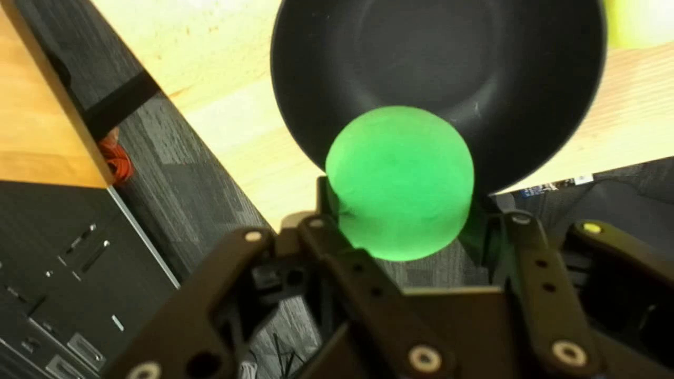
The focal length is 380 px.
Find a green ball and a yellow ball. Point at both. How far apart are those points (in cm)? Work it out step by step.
Green ball: pixel (398, 162), depth ≈ 14.3 cm
Yellow ball: pixel (640, 19), depth ≈ 18.2 cm
Offset across the image ≈ 13.9 cm
Depth offset = 18.2 - 14.3 = 3.9 cm
Distance = √(offset across the image² + depth offset²) = √(13.9² + 3.9²) = 14.4 cm
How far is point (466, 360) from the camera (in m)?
0.08
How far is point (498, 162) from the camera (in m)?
0.24
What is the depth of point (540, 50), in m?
0.22
